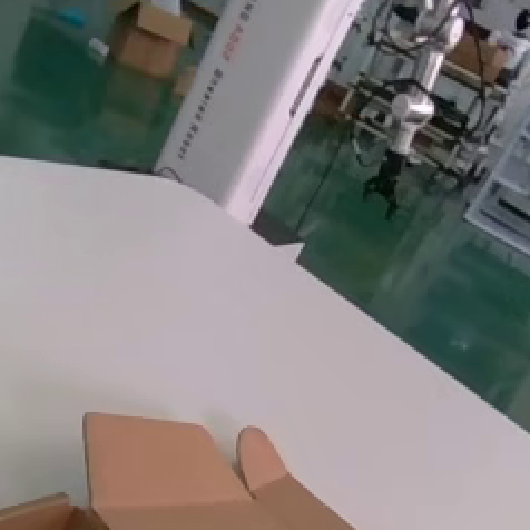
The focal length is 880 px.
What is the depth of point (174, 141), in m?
2.709
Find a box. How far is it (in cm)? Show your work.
Location: (152, 38)
Opposite edges: (117, 23), (183, 51)
Size in pixels = sqrt((183 - 117)^2 + (51 - 23)^2) = 72 px
Physical size: about 48.2 cm
Distance = focal length * physical size / size in pixels = 880 * 48.2 / 72 = 589.1 cm
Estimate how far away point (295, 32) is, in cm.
240.1
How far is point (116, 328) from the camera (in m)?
0.641
